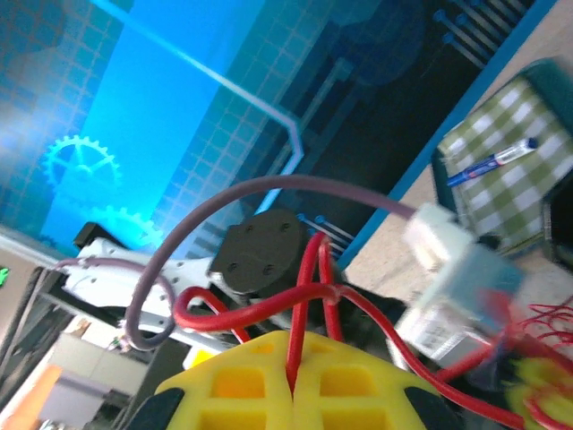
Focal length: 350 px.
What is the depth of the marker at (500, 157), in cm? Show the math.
Physical span ≈ 13.1 cm
Opposite edges: (447, 183), (536, 141)
Apparent span = √((536 - 447)² + (183 - 141)²) = 98 px
Distance from the camera = focal length × physical span / apparent span = 350 × 13.1 / 98 = 46.8 cm
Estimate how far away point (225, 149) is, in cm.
70.7
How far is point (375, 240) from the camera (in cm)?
69.1
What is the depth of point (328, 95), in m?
0.677
